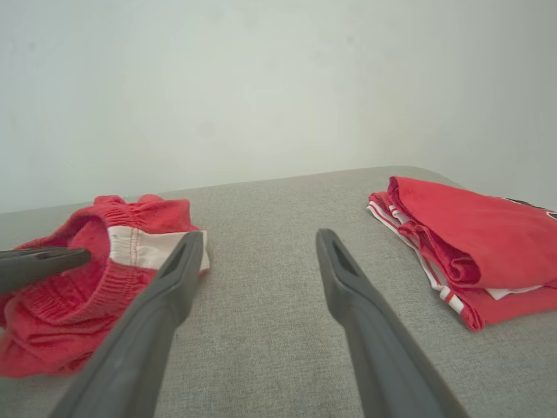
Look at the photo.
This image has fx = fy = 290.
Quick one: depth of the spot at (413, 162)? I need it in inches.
26.3 inches
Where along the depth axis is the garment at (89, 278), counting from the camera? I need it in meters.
0.179 meters
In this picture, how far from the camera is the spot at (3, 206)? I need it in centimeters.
58.9 centimeters
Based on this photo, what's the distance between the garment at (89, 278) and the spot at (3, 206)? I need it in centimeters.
62.9 centimeters
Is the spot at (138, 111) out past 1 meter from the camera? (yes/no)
No
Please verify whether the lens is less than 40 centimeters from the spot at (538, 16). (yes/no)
No
